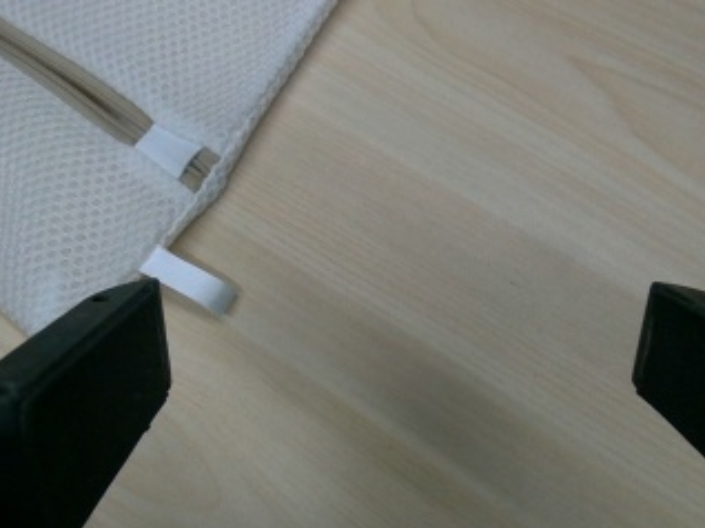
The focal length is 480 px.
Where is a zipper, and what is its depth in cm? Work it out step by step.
Position in the image: (187, 160)
Edges: (57, 97), (77, 68)
Apparent size = √((77 - 57)² + (97 - 68)²) = 35 px
True size ≈ 1.4 cm
Depth = focal length × true size / apparent size = 480 × 1.4 / 35 = 19.2 cm
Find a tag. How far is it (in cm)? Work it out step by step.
Position in the image: (165, 267)
Edges: (149, 257), (229, 303)
Apparent size = √((229 - 149)² + (303 - 257)²) = 92 px
True size ≈ 3.3 cm
Depth = focal length × true size / apparent size = 480 × 3.3 / 92 = 17.2 cm
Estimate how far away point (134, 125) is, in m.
0.183
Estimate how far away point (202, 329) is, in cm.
16.5
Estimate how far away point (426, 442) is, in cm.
15.4
